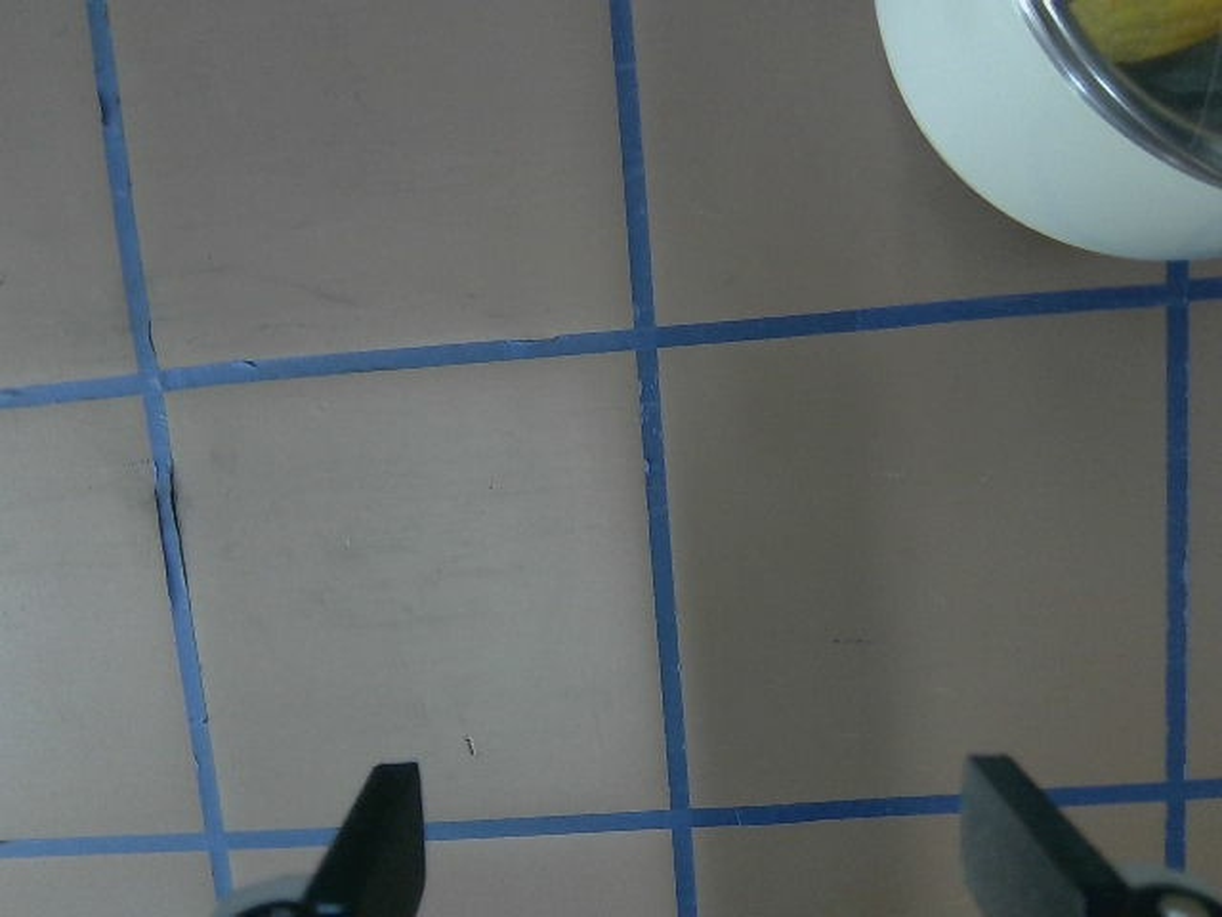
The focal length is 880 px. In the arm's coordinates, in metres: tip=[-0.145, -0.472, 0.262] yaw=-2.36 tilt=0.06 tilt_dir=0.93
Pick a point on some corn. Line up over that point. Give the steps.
Corn: pixel (1131, 29)
Going straight down, the gripper lands at: (676, 519)
Gap right in the image: about 0.167 m
Gap up in the image: about 0.195 m
Image right, in the arm's axes = (cos(yaw), sin(yaw)) = (cos(-2.36), sin(-2.36)) = (-0.710, -0.704)
Image up, in the arm's axes = (-sin(yaw), cos(yaw)) = (0.704, -0.710)
Move = gap right * image right + gap up * image up = 0.167 * (-0.710, -0.704) + 0.195 * (0.704, -0.710) = (0.019, -0.256) m
Target = tip + move = (-0.145, -0.472) + (0.019, -0.256) = (-0.126, -0.728) m
Length of the move = sqrt(0.019^2 + (-0.256)^2) = 0.257 m
Lined up before moving (within 0.02 m)? 0.257 >= 0.02, so no
